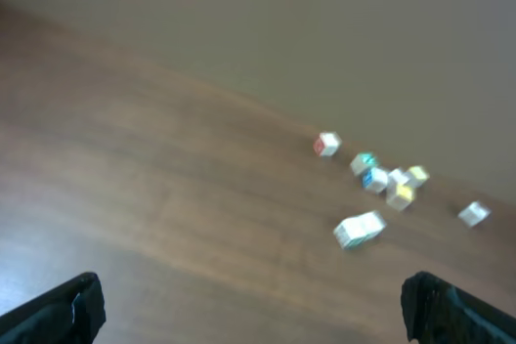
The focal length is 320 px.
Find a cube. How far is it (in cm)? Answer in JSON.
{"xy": [359, 229], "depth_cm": 43.9}
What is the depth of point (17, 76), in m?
0.463
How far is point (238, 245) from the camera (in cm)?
39.6
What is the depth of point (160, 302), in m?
0.325
